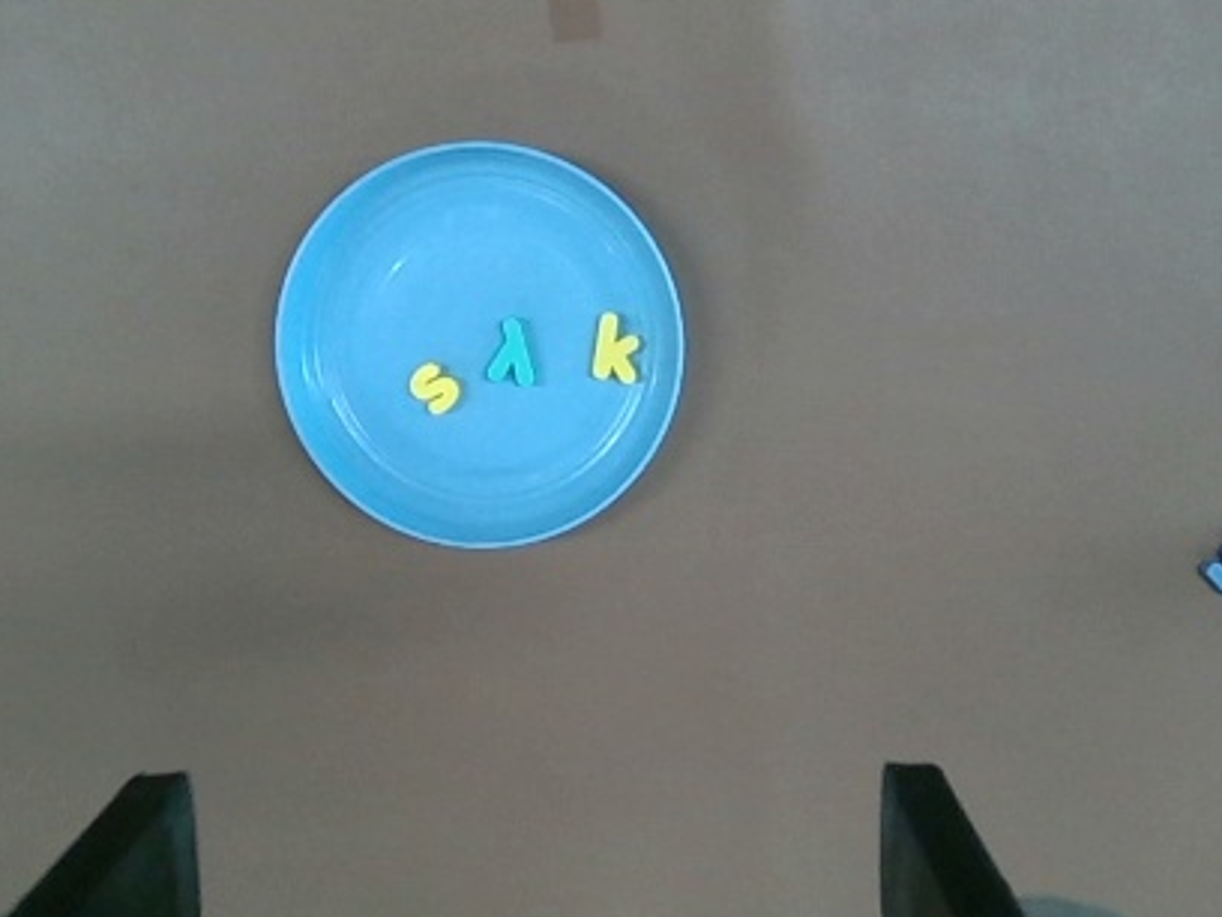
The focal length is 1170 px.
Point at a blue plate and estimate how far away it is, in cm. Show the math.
Location: (450, 241)
Endpoints: (335, 200), (625, 491)
Apparent size = sqrt((625 - 335)^2 + (491 - 200)^2) = 411 px
Actual size: about 19.9 cm
Depth = focal length * actual size / apparent size = 1170 * 19.9 / 411 = 56.6 cm
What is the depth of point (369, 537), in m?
0.598
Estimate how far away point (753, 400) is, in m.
0.588
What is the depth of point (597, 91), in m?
0.569
